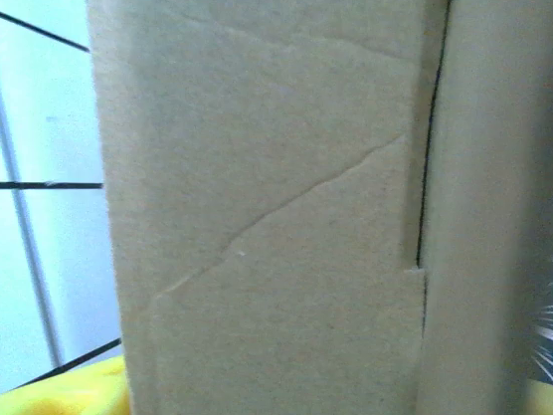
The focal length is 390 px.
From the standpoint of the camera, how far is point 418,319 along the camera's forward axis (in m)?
0.062

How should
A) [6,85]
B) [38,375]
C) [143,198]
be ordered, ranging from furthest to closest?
[6,85], [38,375], [143,198]

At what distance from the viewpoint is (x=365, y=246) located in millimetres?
61

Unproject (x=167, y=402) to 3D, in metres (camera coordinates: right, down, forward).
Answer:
(-0.018, 0.031, 0.061)

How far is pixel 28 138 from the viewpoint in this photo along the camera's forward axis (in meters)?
0.214

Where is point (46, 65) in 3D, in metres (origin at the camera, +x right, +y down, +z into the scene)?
(-0.142, -0.088, 0.239)

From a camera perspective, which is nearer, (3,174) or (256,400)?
(256,400)

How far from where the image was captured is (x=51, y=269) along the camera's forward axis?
0.207 metres

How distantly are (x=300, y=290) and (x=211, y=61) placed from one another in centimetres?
3.6

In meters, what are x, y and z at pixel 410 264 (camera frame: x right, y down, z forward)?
(0.021, 0.009, 0.061)

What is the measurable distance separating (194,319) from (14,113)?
0.690 ft

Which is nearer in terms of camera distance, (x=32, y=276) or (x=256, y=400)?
(x=256, y=400)

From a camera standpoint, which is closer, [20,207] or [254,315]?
[254,315]

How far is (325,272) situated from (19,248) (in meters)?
0.192

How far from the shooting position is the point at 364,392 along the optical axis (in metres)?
0.063

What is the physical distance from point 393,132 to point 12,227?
8.00 inches

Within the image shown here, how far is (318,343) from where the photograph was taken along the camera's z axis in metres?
0.063

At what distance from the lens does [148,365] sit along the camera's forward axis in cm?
6.1

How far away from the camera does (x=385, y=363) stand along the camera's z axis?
6.3 centimetres

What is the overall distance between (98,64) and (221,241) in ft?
0.099

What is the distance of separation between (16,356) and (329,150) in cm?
19.4

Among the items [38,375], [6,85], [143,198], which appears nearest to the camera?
[143,198]

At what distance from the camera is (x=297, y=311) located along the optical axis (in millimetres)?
62
